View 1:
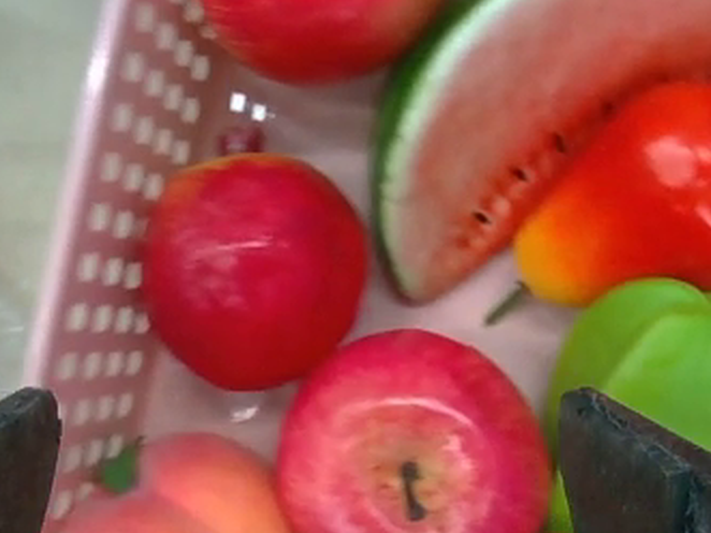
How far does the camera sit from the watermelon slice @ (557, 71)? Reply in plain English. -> I'd estimate 25.3 centimeters.
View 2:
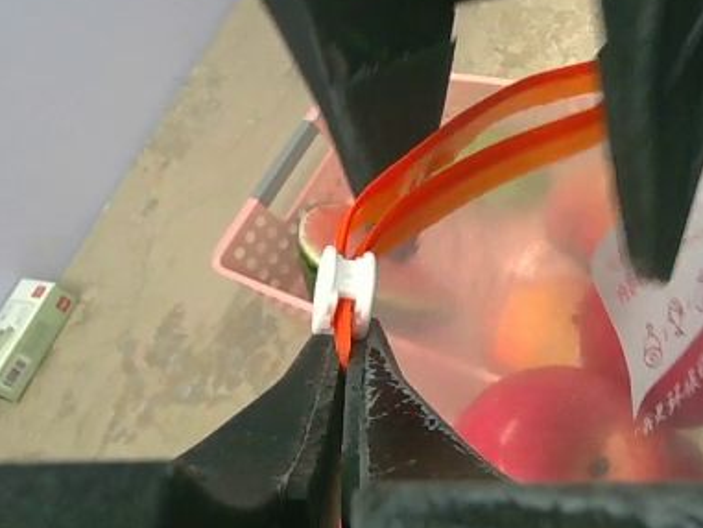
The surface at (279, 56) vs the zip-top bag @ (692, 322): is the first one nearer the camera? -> No.
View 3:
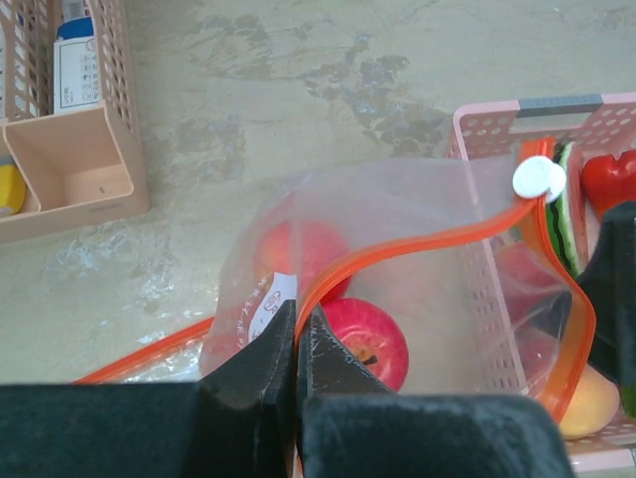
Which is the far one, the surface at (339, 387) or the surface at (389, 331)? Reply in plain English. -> The surface at (389, 331) sits farther back.
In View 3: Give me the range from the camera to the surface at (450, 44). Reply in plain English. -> Roughly 49.8 centimeters.
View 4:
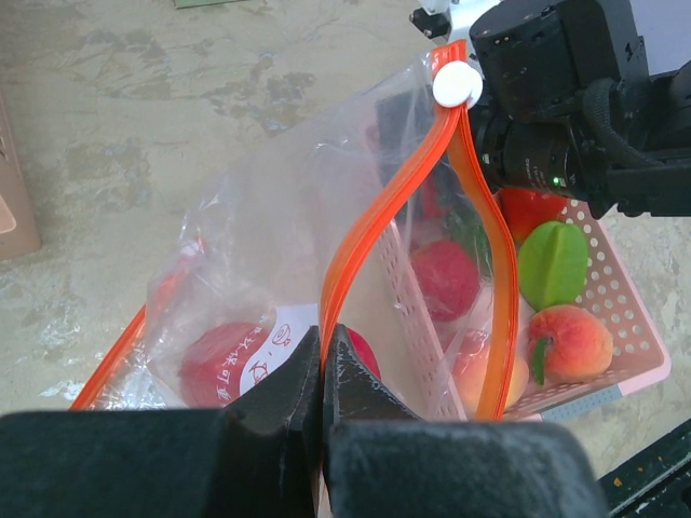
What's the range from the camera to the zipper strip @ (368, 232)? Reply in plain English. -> About 12.7 centimeters from the camera.
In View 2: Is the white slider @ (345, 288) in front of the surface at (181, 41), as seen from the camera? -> Yes.
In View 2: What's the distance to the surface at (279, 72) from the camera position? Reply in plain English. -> Roughly 78.3 centimeters.
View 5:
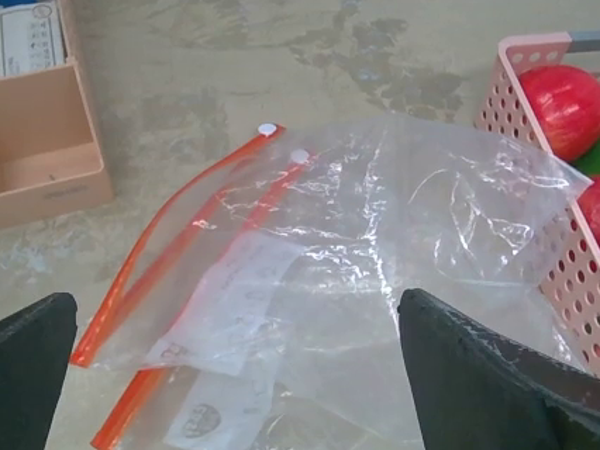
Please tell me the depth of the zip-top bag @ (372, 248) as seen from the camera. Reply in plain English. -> 33.6 centimeters, roughly.
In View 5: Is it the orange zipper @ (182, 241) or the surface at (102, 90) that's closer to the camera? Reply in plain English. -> Pretty sure it's the orange zipper @ (182, 241).
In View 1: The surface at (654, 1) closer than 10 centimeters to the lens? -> No.
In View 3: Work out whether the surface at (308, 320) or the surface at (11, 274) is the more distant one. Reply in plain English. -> The surface at (11, 274) is the farther one.
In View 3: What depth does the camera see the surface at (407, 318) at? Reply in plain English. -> Roughly 38.6 centimeters.
